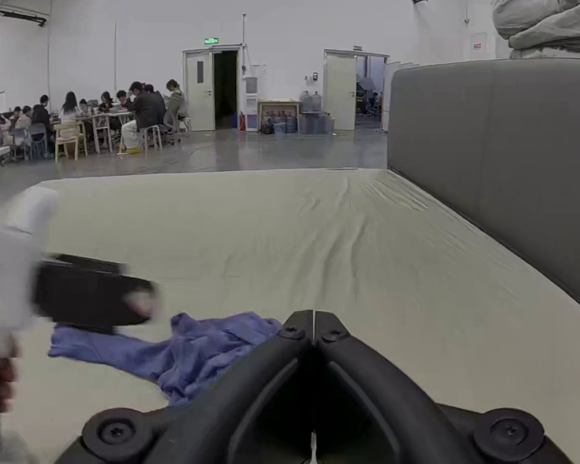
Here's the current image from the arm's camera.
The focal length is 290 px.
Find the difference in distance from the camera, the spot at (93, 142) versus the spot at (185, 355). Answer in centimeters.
439.9 cm.
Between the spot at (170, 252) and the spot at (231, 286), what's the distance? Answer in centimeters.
21.4 cm.
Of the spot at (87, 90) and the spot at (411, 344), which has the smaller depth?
The spot at (411, 344).
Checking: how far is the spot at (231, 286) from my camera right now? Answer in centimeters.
55.6 cm.
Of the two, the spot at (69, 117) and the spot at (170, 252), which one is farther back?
The spot at (69, 117).
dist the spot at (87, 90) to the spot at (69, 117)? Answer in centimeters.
309.9 cm.
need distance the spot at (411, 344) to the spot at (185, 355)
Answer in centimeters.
34.0 cm.
